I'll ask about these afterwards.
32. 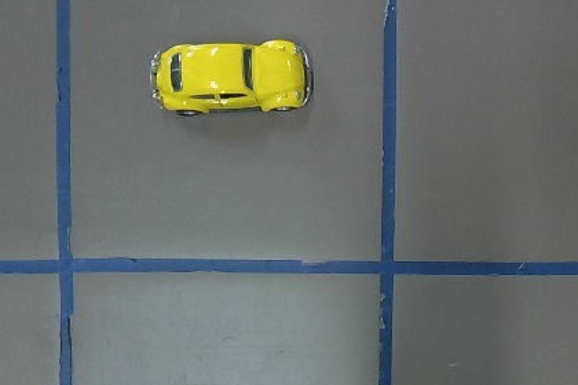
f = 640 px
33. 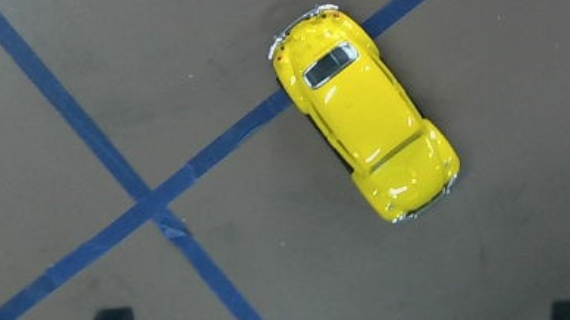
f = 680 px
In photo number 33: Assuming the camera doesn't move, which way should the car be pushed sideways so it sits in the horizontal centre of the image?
left
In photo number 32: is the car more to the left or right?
left
